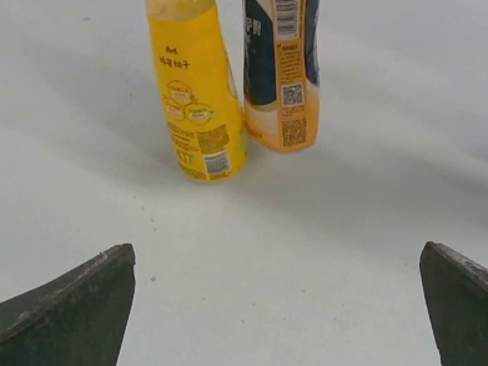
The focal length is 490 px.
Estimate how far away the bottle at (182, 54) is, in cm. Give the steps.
Actual size ≈ 5.2 cm
Opposite edges: (153, 62), (224, 45)
Size in pixels = √((224 - 153)² + (62 - 45)²) = 73 px
Depth = focal length · actual size / size in pixels = 490 · 5.2 / 73 = 34.9 cm
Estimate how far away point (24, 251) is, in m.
0.419
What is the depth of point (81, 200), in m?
0.445
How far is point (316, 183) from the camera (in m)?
0.455
